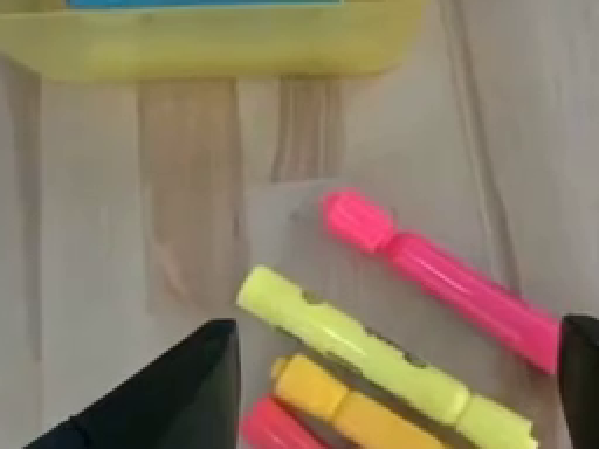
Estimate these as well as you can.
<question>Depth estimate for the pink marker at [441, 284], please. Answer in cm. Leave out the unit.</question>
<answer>28.1</answer>
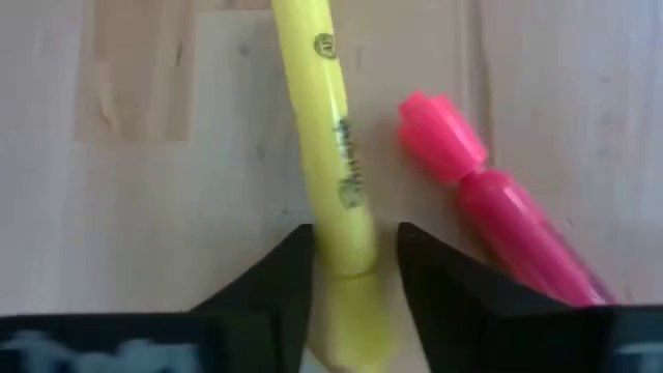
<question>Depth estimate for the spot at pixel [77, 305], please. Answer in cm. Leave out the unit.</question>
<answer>10.9</answer>
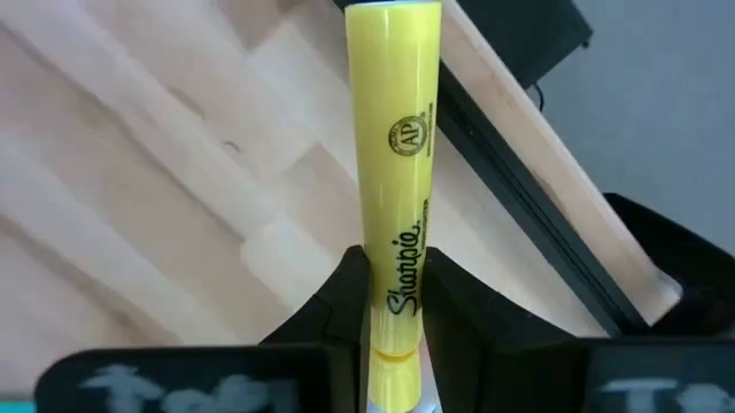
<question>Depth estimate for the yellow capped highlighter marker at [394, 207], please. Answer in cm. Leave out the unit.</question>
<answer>8.7</answer>
